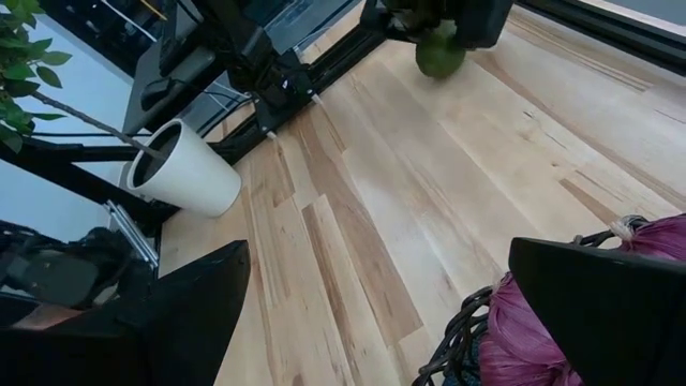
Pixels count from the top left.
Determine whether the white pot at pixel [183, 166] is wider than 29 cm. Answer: no
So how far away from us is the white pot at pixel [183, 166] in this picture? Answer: 52.1 cm
